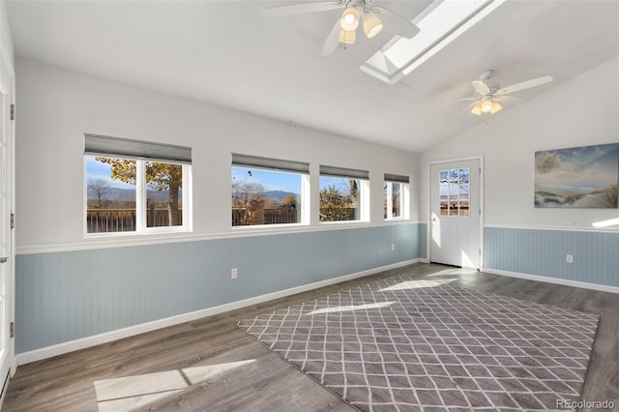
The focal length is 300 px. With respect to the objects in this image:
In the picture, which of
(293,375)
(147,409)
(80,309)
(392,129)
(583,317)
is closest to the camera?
(147,409)

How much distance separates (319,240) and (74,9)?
3408mm

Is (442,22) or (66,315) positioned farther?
(442,22)

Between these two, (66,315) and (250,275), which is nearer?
(66,315)

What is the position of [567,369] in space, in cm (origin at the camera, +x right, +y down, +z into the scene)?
(186, 119, 217)

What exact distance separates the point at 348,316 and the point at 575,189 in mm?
3866

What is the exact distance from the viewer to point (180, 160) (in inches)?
120

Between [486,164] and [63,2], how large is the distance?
570 cm

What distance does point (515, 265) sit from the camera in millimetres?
4898

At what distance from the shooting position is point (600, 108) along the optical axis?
164 inches

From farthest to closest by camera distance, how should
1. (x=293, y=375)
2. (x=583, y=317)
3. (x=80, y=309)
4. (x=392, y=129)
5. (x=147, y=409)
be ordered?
(x=392, y=129), (x=583, y=317), (x=80, y=309), (x=293, y=375), (x=147, y=409)

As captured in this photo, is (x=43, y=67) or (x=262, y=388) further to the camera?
(x=43, y=67)

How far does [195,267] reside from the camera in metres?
3.16

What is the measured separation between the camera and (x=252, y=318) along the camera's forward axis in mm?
3143

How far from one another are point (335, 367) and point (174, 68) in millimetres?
2774

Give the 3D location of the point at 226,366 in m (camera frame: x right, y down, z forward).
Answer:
(-0.62, 1.20, 2.25)

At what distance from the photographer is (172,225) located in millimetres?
3137

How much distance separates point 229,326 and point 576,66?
5419 mm

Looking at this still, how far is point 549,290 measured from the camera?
4145 mm

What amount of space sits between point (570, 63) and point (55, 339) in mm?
6317

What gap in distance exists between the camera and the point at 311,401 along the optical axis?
1.85 meters

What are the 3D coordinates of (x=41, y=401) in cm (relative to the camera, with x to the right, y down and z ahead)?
(-167, 122, 187)

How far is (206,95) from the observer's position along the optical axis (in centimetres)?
308
